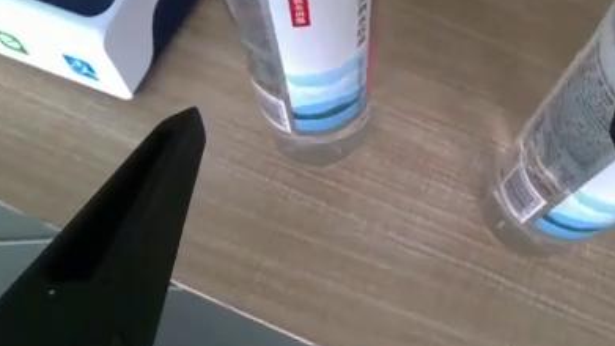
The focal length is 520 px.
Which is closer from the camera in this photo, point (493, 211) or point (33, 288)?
point (33, 288)

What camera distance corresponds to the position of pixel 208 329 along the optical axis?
93.0 cm

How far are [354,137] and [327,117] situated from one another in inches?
1.91

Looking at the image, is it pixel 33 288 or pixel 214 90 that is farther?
pixel 214 90

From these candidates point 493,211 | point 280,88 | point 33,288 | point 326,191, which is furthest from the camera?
point 326,191

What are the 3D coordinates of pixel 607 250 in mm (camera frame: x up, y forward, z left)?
(-42, 262, -162)

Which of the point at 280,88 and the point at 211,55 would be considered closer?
the point at 280,88

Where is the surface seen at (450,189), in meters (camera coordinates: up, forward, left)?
(-0.009, 0.280, -0.080)

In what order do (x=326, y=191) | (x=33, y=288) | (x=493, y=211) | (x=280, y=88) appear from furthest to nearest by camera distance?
(x=326, y=191) → (x=493, y=211) → (x=280, y=88) → (x=33, y=288)

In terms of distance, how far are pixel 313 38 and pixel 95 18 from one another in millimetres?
143

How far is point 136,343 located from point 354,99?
0.161m

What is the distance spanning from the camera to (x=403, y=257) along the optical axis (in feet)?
0.888

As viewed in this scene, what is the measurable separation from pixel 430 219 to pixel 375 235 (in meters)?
0.031

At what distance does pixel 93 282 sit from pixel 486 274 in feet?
0.743

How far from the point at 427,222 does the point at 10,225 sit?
993 millimetres

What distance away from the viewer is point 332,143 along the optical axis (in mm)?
263

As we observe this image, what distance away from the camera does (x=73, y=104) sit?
1.027ft

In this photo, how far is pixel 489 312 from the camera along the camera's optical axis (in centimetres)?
25.9

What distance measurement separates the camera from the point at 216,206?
28.8 centimetres

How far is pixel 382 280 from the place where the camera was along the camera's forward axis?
0.880 ft

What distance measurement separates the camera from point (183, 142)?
10.9 cm

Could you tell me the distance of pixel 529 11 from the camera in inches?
12.20

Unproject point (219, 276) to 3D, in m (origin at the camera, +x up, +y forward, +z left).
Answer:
(-0.053, 0.276, 0.045)
